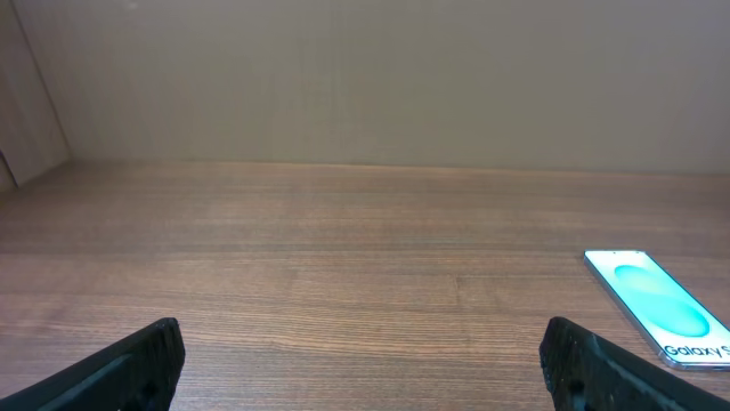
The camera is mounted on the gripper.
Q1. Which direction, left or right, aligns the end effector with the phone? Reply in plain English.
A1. The lateral correction needed for the phone is to the right.

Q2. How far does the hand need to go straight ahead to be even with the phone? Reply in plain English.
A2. Looking down the gripper's axis, the fingertips are behind the phone by 159 mm.

